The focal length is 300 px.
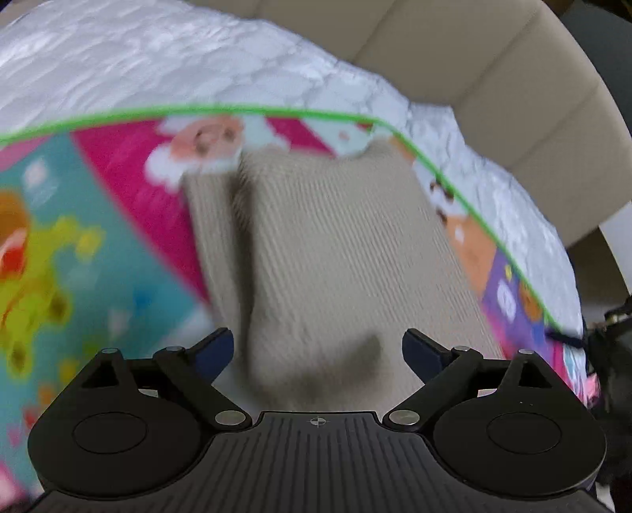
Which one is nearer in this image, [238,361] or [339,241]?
[238,361]

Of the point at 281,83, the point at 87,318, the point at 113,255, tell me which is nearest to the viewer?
the point at 87,318

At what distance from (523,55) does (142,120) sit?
52.4 centimetres

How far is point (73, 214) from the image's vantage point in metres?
0.138

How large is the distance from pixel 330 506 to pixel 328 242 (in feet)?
0.460

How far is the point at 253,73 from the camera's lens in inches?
10.88

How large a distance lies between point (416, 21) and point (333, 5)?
0.411ft

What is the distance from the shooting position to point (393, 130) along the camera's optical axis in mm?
324

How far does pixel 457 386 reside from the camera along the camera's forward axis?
0.233ft

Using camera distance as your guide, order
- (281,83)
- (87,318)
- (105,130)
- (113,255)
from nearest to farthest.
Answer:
1. (87,318)
2. (113,255)
3. (105,130)
4. (281,83)

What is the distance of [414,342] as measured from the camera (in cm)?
12.7

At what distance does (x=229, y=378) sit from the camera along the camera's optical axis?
146mm

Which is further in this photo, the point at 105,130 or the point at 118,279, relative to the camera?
the point at 105,130

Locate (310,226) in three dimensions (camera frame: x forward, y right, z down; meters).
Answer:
(0.166, -0.005, -0.019)

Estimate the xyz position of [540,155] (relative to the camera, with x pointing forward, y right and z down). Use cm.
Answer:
(42.5, 42.6, -20.1)

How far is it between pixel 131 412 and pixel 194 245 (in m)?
0.129

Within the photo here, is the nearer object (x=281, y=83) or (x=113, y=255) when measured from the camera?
(x=113, y=255)

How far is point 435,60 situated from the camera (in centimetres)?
35.8

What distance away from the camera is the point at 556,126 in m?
0.367

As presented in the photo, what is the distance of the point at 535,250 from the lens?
16.94 inches

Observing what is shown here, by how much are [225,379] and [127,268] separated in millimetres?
85

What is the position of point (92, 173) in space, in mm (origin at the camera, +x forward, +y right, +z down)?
(153, -157, -60)

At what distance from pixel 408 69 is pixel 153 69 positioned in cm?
36.5
